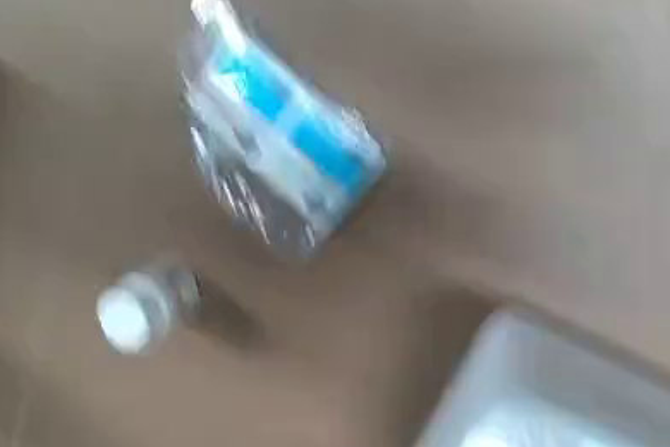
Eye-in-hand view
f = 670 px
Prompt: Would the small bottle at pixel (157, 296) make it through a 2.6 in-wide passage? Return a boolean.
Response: true

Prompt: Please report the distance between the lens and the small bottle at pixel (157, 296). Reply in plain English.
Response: I'd say 13.9 in.

